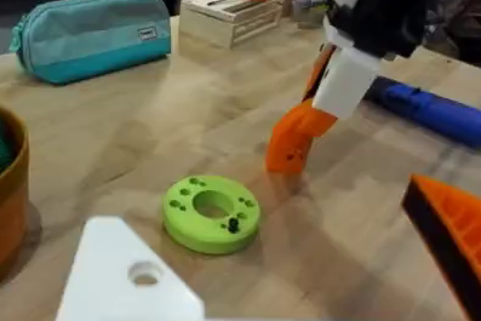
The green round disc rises 2.6 centimeters from the table.
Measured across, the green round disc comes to 8.4 centimeters.
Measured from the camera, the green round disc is 41.3 centimeters away.
